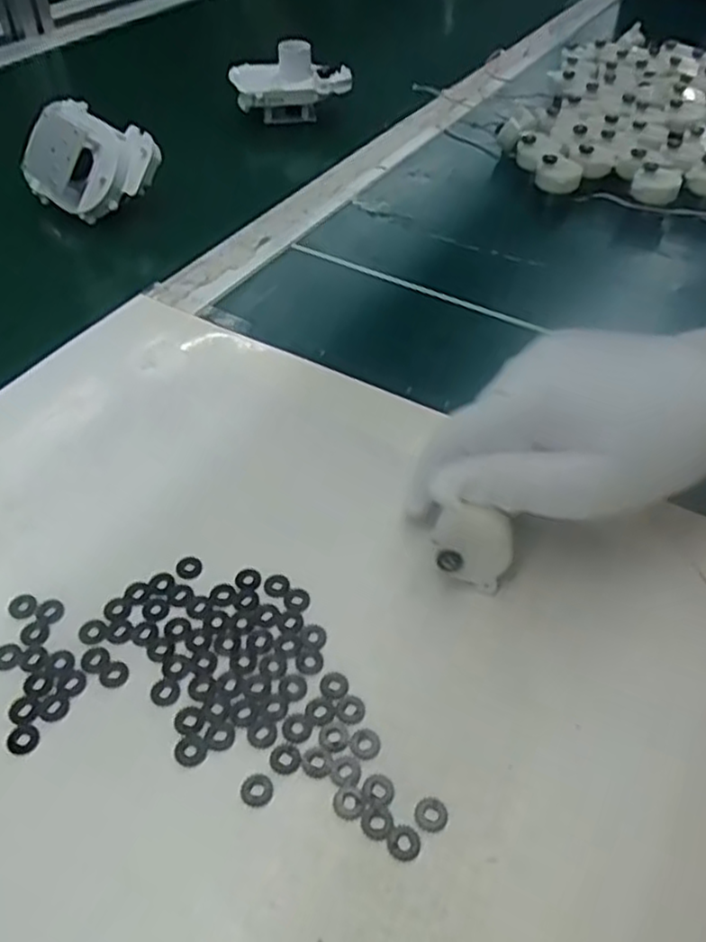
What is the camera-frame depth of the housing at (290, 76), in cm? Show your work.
Edge pixels: (228, 78), (353, 78)
Real span across the view ≈ 10.8 cm
Span in the image = 353 - 228 = 125 px
Focal length ≈ 720 px
Distance = focal length · real span / span in the image = 720 · 10.8 / 125 = 62.2 cm
